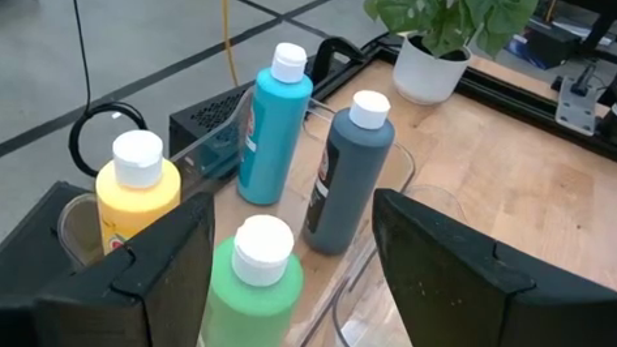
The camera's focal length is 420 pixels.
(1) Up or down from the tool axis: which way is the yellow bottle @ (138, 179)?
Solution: down
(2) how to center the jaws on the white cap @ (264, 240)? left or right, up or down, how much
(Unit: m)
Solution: left by 0.004 m / down by 0.062 m
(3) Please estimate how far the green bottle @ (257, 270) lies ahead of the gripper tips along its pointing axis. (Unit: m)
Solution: 0.067 m
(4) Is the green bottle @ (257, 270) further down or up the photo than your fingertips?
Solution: down
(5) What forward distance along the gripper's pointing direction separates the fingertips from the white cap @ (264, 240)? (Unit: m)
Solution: 0.072 m
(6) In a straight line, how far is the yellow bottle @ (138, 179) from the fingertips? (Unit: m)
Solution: 0.147 m
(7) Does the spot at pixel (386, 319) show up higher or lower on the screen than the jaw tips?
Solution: lower
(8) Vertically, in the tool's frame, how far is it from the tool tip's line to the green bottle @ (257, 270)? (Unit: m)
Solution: down by 0.074 m
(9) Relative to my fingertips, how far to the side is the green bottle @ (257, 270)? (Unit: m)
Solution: left by 0.007 m
